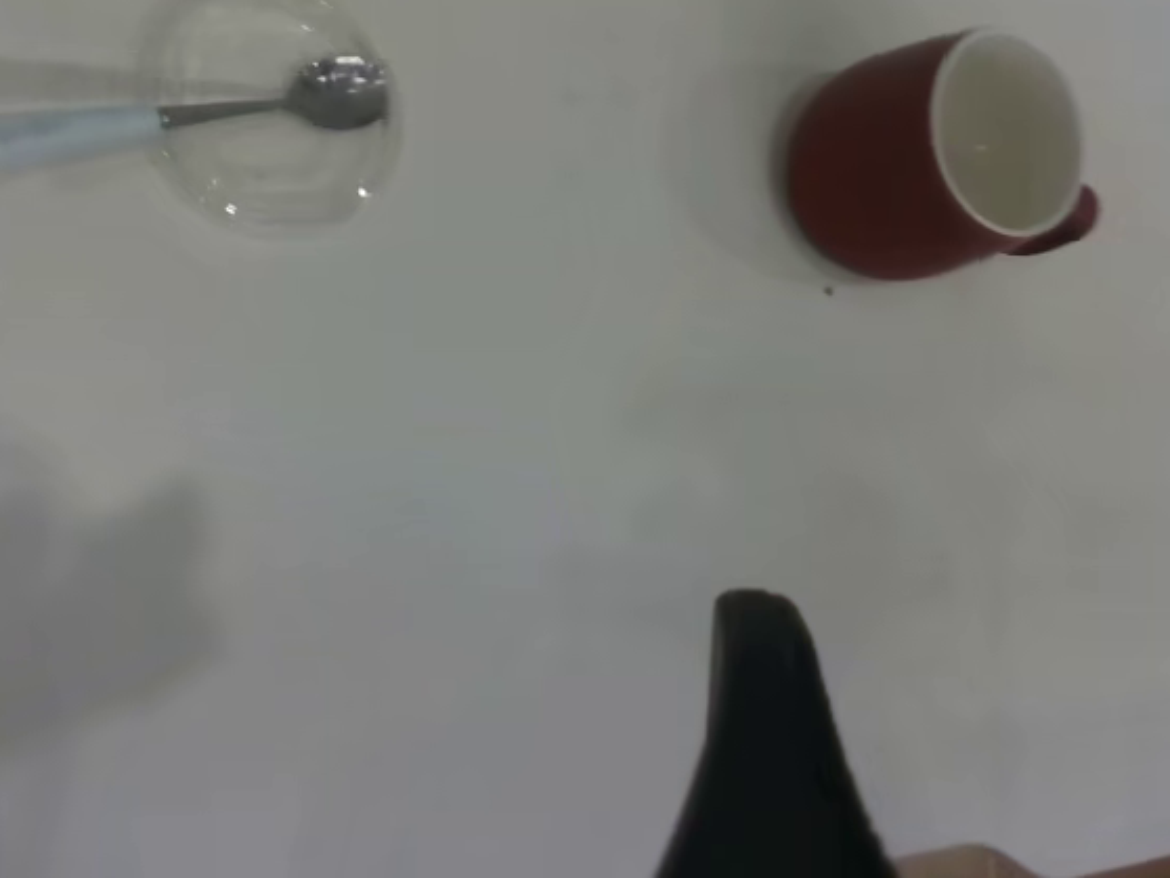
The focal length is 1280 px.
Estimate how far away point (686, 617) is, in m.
0.500
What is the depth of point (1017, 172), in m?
0.490
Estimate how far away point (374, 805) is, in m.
0.439
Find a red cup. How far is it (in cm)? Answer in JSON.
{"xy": [900, 166], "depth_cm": 47.7}
